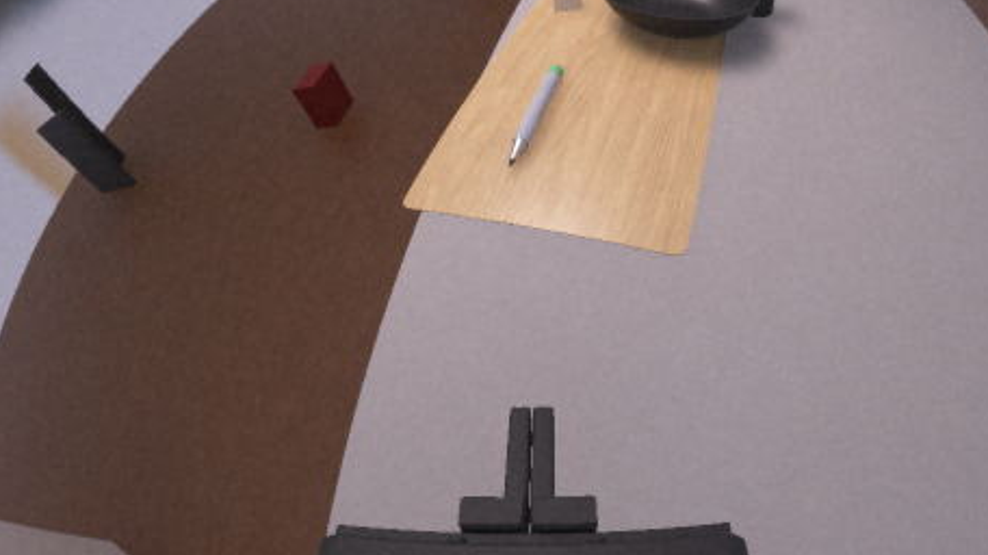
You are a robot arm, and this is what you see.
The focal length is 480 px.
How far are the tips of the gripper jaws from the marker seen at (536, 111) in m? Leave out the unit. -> 0.307
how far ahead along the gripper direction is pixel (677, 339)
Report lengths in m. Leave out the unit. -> 0.120
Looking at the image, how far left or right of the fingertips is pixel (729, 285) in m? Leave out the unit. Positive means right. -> 0.122
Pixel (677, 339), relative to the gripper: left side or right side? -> right
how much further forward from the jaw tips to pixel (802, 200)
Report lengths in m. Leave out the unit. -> 0.212
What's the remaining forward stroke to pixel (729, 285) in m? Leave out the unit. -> 0.151
